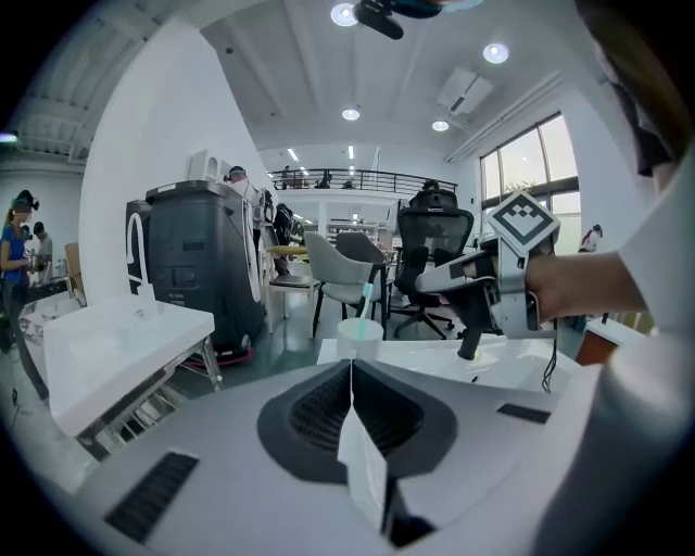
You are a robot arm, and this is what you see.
depth from camera for the point at [277, 299]
A rough figure will do. About 6 feet from the camera.
In this picture, how far from the camera is the cup at [357, 331]? A rough figure will do. About 1 foot.
Pick the farther one: the point at [377, 131] or the point at [484, 381]. The point at [377, 131], it's more distant.
How far would I have to move to get from the cup at [357, 331] to the point at [277, 299] in a straight line? A rough figure will do. My estimate is 5 feet.
Estimate the camera's range to the point at [283, 223]. A rough figure will do. That's 9 feet.
I'm wondering how far the point at [283, 223] is from the point at [477, 177]. A rough figure will do. Straight line: 21 feet.
Compute the norm of the vector from the point at [377, 131] to the point at [315, 164]. A rough figure will do. My estimate is 9 feet.
Where along the depth axis is the point at [315, 164], counting from the camera? A rough figure will do. Around 18 feet.
